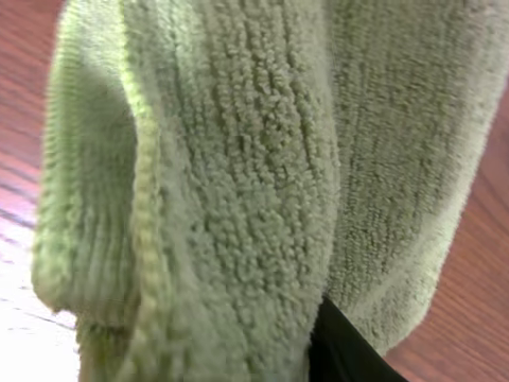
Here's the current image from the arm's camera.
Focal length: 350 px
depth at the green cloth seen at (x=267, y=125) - 8.0 cm
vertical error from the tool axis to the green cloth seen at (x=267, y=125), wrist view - up 5.1 cm
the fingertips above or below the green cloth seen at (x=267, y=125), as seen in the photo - below
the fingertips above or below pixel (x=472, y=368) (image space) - above
